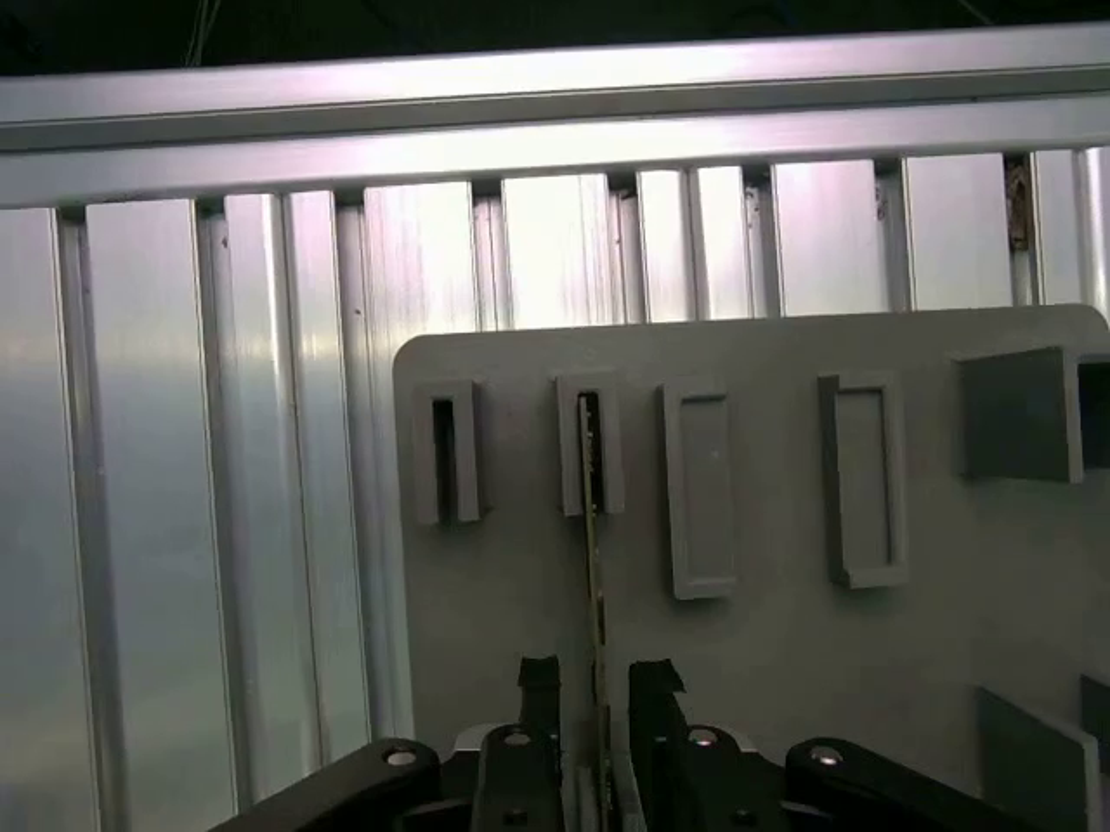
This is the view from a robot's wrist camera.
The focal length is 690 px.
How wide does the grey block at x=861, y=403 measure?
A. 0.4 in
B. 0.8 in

B

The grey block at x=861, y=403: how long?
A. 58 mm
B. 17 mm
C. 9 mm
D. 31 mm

A

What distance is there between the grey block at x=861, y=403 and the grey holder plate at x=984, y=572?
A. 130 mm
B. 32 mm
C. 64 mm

C

